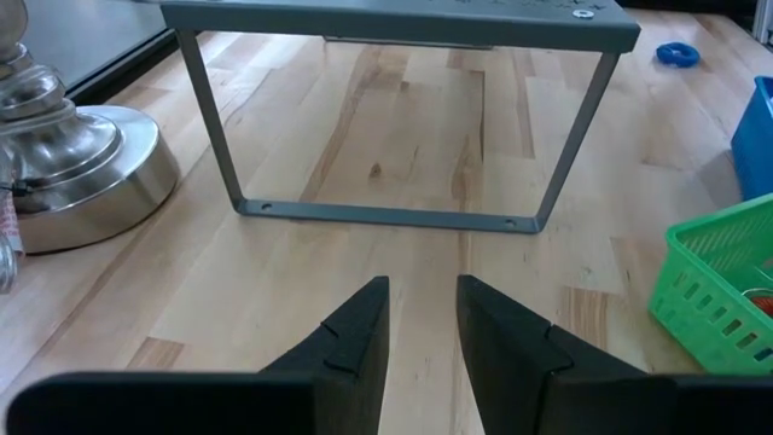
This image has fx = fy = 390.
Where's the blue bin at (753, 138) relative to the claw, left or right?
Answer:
Right.
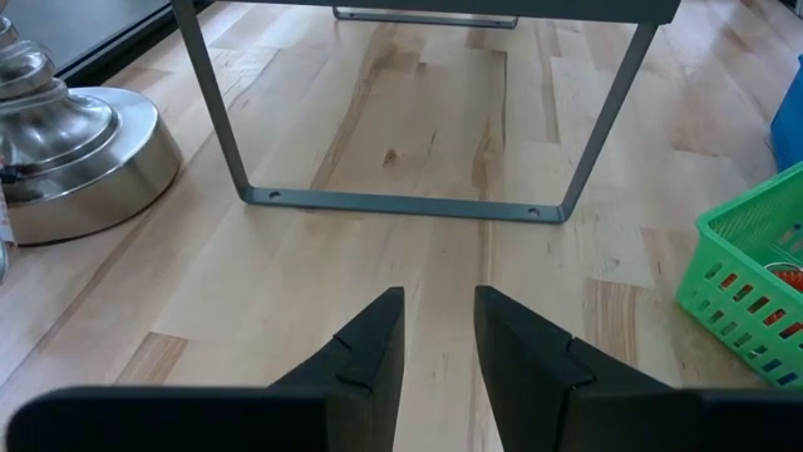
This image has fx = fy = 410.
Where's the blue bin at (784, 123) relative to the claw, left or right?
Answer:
Right.
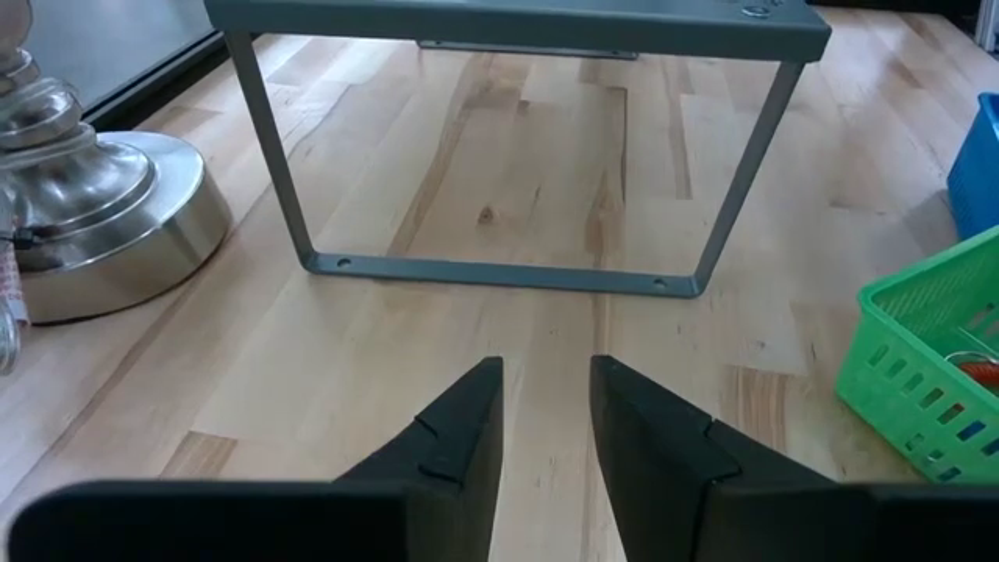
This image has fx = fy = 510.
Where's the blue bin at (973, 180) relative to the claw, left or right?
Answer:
Right.
